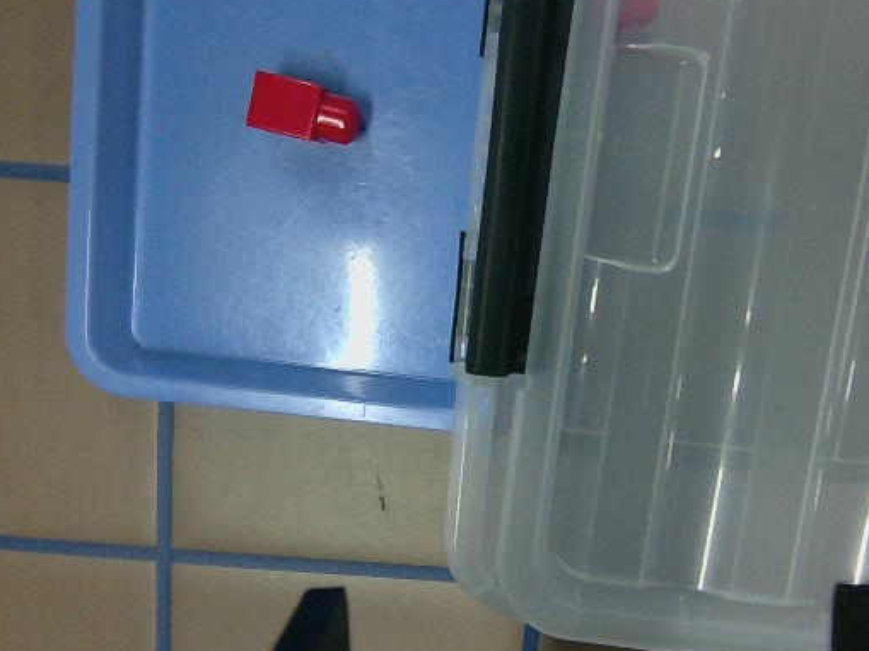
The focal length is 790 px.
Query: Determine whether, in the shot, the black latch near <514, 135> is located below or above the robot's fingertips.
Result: Above
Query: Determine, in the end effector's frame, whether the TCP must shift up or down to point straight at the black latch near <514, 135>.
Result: Up
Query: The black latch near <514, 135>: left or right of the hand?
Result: Left
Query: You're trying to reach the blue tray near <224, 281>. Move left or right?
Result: Left
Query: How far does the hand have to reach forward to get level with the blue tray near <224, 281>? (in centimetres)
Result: ~32.5 cm
